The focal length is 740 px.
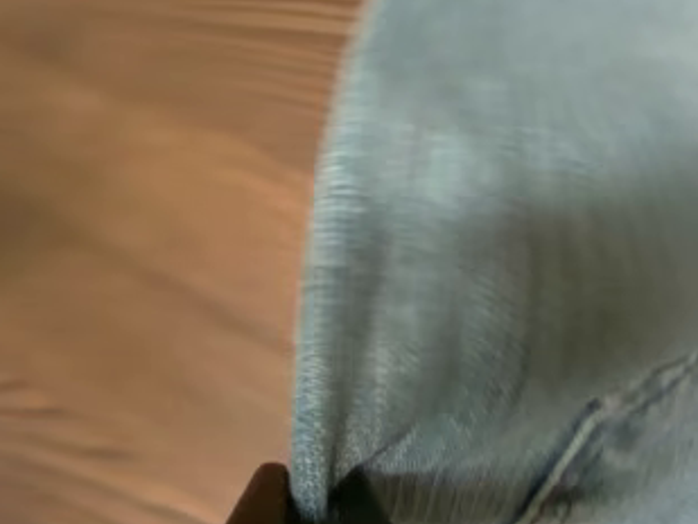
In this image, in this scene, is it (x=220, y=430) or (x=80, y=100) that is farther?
(x=80, y=100)

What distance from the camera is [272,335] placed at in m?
0.344

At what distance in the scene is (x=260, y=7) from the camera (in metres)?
0.356

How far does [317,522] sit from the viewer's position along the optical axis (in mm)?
84

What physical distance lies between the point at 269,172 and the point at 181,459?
0.146 meters

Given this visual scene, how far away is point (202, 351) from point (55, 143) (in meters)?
0.148

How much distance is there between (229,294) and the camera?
0.353 meters

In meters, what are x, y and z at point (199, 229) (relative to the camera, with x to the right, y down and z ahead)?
(-0.074, -0.016, 0.360)

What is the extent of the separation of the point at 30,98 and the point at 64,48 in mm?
35

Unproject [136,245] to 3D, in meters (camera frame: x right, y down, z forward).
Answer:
(-0.110, -0.009, 0.373)

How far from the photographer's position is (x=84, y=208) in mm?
385

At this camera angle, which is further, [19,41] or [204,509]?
[19,41]

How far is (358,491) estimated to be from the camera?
0.084 meters

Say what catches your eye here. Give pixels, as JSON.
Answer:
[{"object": "shorts", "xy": [676, 175]}]

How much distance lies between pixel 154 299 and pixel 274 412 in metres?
0.086

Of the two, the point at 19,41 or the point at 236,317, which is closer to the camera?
the point at 236,317

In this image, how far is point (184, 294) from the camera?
36.1 cm

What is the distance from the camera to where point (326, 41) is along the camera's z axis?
13.51 inches
